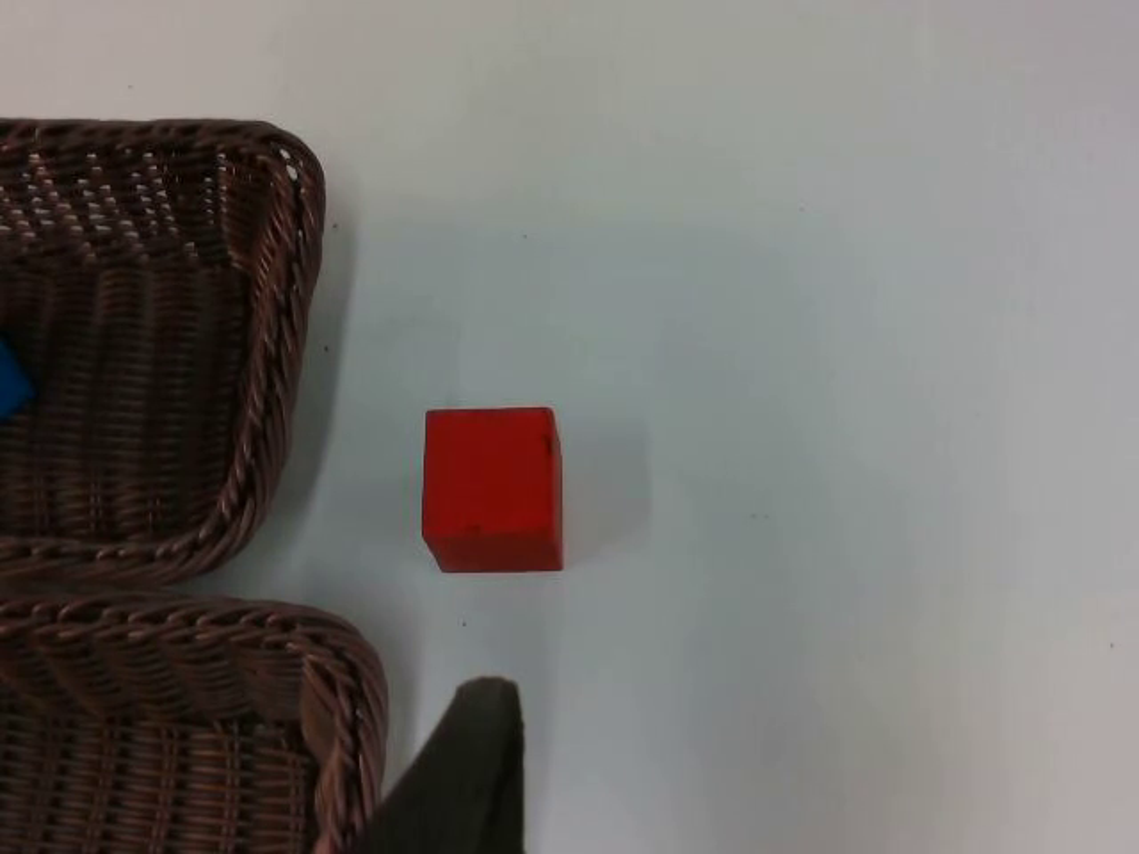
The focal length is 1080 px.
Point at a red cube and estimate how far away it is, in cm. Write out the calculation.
Position in the image: (492, 461)
Endpoints: (489, 410), (493, 572)
Size in the image = √((493 − 489)² + (572 − 410)²) = 162 px
Real size ≈ 6.5 cm
Depth = focal length × real size ÷ size in the image = 1080 × 6.5 ÷ 162 = 43.3 cm
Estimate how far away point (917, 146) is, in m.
0.50
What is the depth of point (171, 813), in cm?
38.7
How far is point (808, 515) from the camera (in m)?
0.43
